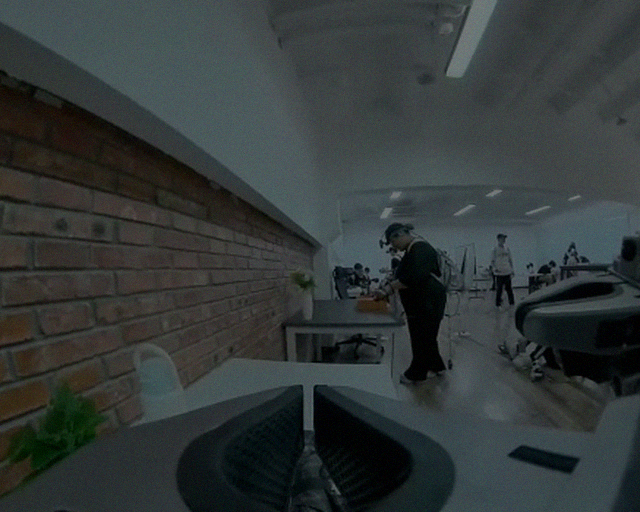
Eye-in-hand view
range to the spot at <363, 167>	9.7 ft.
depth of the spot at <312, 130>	9.3 ft.
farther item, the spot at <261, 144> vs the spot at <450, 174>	The spot at <450, 174>.
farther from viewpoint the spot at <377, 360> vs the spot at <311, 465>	The spot at <377, 360>.
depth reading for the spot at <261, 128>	3.3 ft.
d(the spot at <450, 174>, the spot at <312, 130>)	6.4 ft.
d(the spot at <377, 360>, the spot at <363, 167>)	8.4 ft.
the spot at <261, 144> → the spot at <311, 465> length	3.8 ft.
